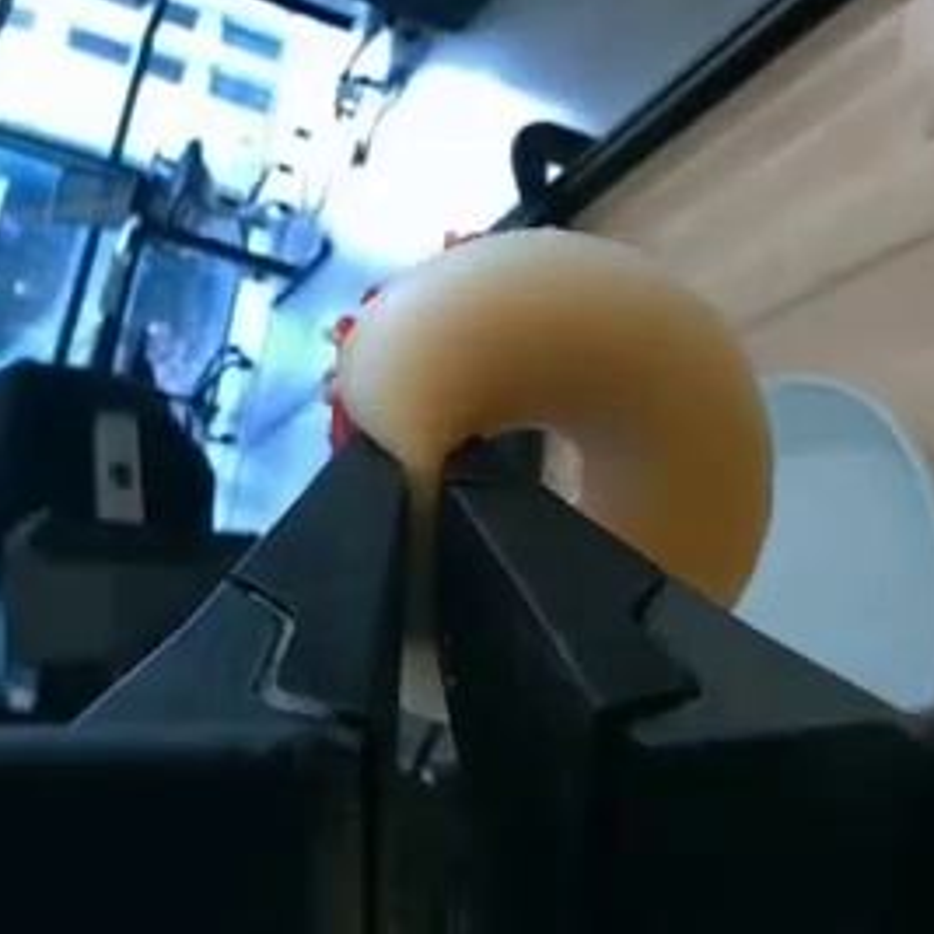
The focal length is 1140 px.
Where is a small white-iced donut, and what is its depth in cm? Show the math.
Position in the image: (529, 337)
Endpoints: (339, 357), (768, 442)
Size in pixels = √((768 − 339)² + (442 − 357)²) = 437 px
True size ≈ 4.2 cm
Depth = focal length × true size / size in pixels = 1140 × 4.2 / 437 = 11.0 cm
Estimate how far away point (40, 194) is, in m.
4.67
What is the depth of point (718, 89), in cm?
59.5
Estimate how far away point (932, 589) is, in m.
0.38
